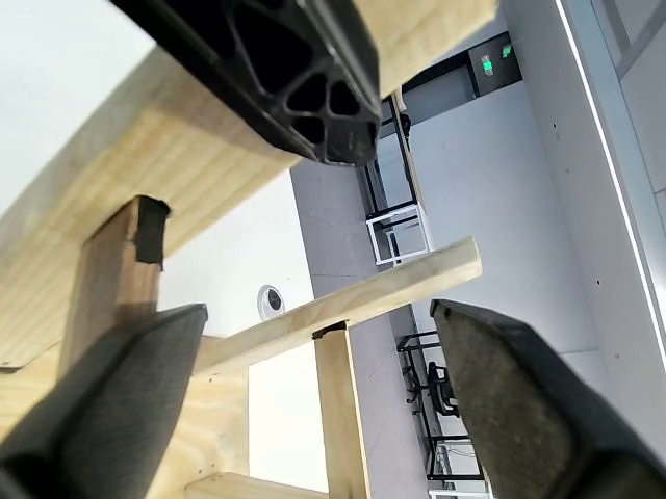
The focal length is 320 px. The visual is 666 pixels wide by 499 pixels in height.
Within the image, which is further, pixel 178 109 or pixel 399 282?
pixel 399 282

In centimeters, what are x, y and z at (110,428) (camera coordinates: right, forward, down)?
(-4.0, 5.8, 2.9)

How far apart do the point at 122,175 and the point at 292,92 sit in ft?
0.175

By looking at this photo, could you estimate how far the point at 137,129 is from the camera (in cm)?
7.4

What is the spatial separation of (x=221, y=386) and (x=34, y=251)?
222 millimetres

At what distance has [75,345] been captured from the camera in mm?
85

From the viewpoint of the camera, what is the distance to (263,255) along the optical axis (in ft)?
1.300

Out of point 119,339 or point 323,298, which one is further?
point 323,298

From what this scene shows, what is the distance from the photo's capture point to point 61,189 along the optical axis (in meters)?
0.087

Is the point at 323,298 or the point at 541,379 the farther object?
the point at 323,298

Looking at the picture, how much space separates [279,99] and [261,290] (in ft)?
1.082

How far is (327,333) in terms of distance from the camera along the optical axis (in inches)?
7.77

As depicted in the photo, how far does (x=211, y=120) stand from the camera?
0.244 feet

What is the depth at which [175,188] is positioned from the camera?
0.091 m

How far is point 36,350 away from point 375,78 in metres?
0.200

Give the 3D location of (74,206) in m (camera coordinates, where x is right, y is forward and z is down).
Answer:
(-0.072, 0.089, -0.019)

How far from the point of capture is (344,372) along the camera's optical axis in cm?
19.5

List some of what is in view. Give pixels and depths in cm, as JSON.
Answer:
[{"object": "short crossbar", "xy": [109, 270], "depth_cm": 8.4}]
